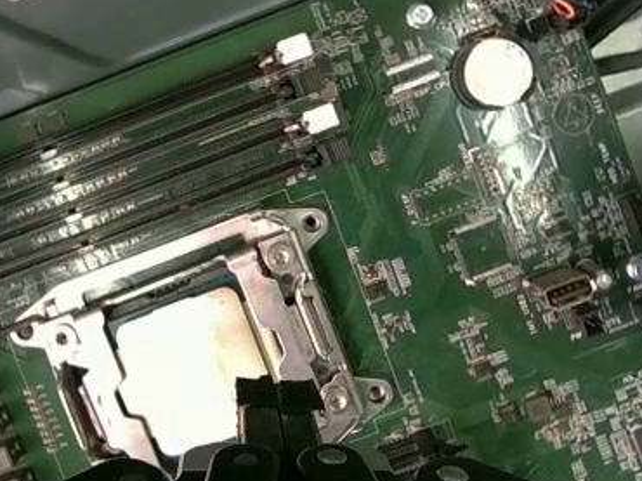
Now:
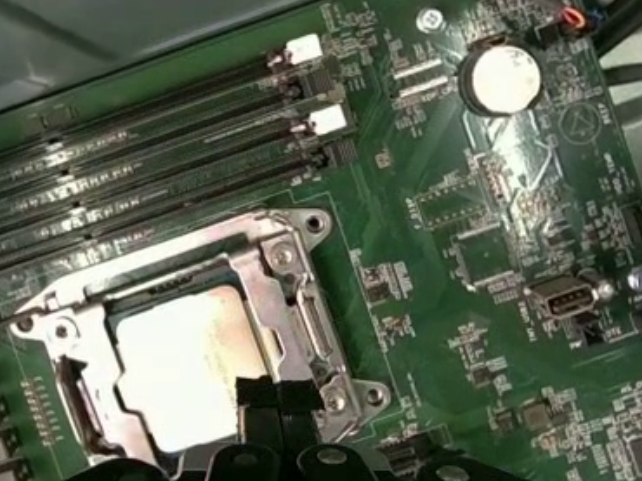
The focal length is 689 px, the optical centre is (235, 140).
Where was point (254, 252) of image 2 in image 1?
[251, 253]
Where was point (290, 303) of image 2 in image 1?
[289, 302]
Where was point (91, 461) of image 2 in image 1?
[93, 465]
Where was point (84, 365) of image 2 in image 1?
[85, 371]
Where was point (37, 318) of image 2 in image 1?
[37, 326]
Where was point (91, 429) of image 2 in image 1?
[94, 435]
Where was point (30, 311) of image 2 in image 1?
[29, 319]
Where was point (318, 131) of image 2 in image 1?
[311, 130]
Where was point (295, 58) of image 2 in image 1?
[286, 58]
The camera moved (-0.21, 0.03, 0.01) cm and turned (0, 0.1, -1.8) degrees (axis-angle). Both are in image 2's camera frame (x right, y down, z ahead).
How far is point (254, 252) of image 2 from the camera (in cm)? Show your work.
Match in image 1: (251, 253)
Lens distortion: small
With the camera's turn undone = (251, 253) rotated by (0, -0.1, 1.8) degrees = (246, 253)
Shift in x = 246 - 254 = -8 px, too small to triangulate
Depth by eye ≈ 20.2 cm
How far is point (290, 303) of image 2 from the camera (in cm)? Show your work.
Match in image 1: (289, 302)
Lens distortion: small
With the camera's turn undone = (289, 302) rotated by (0, -0.1, 1.8) degrees = (283, 304)
Shift in x = 283 - 290 = -7 px, too small to triangulate
Depth by eye ≈ 20.4 cm
